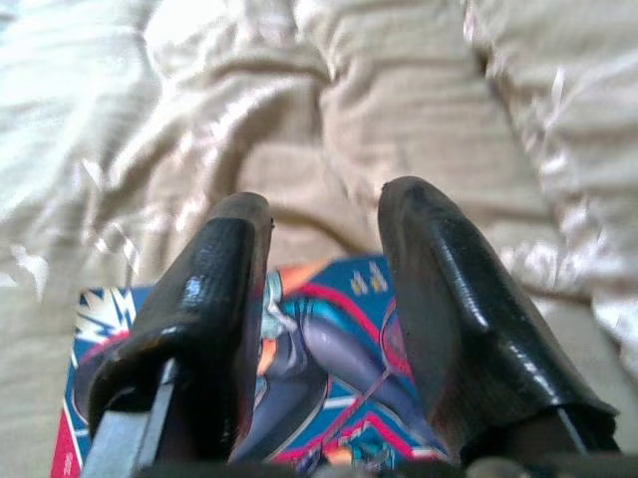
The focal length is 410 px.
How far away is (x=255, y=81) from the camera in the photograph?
0.32 meters

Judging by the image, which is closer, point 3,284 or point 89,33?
point 3,284

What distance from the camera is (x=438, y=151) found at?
0.27m

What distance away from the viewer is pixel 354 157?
27.8 centimetres

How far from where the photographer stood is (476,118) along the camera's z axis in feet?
0.92

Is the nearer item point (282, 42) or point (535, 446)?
point (535, 446)

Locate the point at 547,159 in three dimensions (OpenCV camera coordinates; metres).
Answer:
(0.132, -0.044, 0.226)

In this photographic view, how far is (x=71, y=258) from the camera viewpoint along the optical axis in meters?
0.26

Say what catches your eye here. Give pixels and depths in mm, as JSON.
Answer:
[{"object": "cover", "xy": [319, 377], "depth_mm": 201}]

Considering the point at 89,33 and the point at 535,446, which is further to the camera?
the point at 89,33

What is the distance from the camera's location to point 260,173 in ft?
0.91

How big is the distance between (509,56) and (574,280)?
0.483ft

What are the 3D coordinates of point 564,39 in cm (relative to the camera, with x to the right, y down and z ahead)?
(13.7, -10.9, 21.7)

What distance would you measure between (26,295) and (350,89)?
0.27 meters

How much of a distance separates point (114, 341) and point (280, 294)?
9.7cm

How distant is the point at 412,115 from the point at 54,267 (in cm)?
26.4

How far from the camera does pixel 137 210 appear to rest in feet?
0.89

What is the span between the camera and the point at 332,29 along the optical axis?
34.7 centimetres
